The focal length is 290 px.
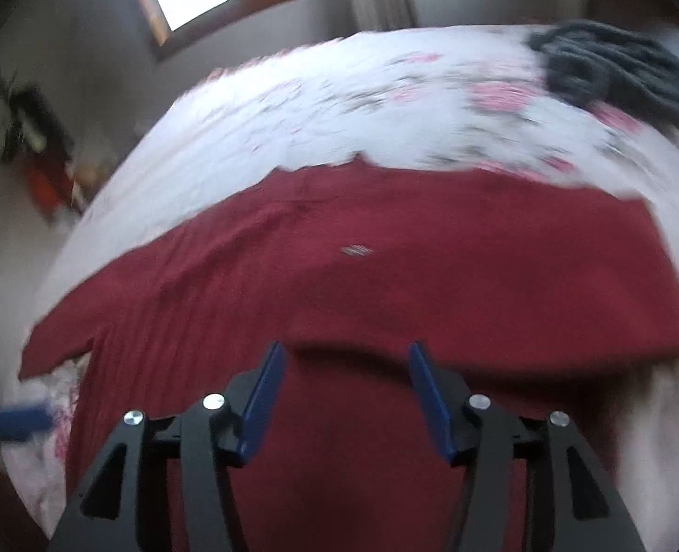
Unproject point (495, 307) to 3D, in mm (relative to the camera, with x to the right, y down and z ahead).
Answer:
(98, 20, 162)

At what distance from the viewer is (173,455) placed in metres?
0.063

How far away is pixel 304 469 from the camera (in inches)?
5.48

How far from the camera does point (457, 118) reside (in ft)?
1.077

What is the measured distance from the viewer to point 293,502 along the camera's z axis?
12.7 centimetres

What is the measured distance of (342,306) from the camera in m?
0.200

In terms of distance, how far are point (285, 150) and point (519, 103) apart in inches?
14.87

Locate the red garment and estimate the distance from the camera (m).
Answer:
(393, 252), 0.216 m

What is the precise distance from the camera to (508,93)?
338 millimetres

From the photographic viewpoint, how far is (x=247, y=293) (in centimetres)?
23.3

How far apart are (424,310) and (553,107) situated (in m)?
0.403

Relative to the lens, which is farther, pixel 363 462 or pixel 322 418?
pixel 322 418

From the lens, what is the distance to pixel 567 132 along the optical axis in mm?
246

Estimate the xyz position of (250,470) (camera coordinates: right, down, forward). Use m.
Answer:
(-0.057, 0.122, 0.144)

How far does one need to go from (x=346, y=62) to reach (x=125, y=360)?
840mm

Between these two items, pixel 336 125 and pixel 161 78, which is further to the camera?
pixel 161 78

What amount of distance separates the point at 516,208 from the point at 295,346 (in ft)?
0.677

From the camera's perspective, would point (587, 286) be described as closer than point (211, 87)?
Yes
